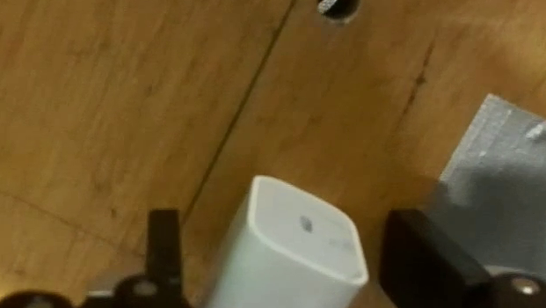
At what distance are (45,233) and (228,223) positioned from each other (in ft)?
0.167

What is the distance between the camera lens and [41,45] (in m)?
0.157

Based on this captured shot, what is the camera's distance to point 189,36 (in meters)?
0.157

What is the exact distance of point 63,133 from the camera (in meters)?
0.163

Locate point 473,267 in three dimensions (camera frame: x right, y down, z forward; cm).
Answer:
(4.1, 2.4, 13.9)

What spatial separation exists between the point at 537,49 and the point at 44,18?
4.50 inches

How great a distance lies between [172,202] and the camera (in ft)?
0.552

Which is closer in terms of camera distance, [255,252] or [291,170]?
[255,252]

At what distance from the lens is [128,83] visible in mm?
160

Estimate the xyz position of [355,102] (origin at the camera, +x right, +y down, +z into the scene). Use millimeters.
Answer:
(19, -12, 161)

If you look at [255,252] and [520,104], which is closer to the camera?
[255,252]

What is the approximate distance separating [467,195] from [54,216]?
0.350 feet

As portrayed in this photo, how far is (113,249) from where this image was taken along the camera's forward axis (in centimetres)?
17.2

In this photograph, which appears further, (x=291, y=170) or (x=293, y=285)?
(x=291, y=170)

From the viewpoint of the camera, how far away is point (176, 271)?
0.130m

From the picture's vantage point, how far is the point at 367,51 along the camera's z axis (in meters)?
0.157

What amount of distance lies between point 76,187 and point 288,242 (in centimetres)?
6.3

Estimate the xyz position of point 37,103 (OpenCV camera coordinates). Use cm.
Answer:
(-6.0, -1.3, 16.1)

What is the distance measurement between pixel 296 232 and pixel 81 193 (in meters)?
0.061

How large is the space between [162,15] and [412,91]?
0.062 metres

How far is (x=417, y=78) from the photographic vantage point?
0.521 feet
